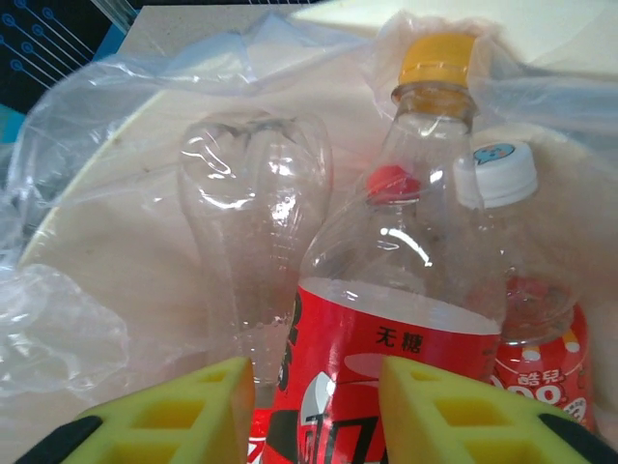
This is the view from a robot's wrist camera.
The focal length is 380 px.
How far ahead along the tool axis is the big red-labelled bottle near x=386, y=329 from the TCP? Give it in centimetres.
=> ~1.4 cm
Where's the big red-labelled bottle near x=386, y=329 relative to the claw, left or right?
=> right
